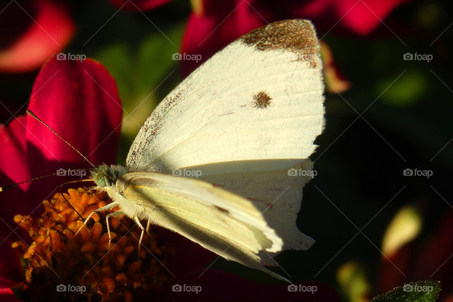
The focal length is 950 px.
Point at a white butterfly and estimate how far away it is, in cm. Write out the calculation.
Position in the image: (231, 148)
Edges: (175, 231), (312, 26)
Apparent size = √((312 - 175)² + (231 - 26)²) = 247 px
Physical size ≈ 2.8 cm
Depth = focal length × physical size / apparent size = 950 × 2.8 / 247 = 10.8 cm
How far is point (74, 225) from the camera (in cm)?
10.7
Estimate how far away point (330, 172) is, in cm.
13.8
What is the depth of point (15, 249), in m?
0.108
